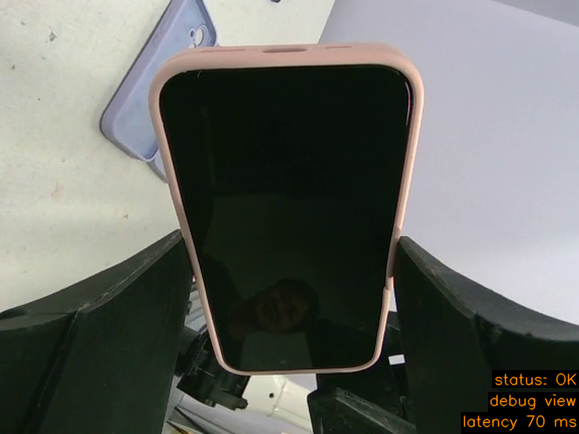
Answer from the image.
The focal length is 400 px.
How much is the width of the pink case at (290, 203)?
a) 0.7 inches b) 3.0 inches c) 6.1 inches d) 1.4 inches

b

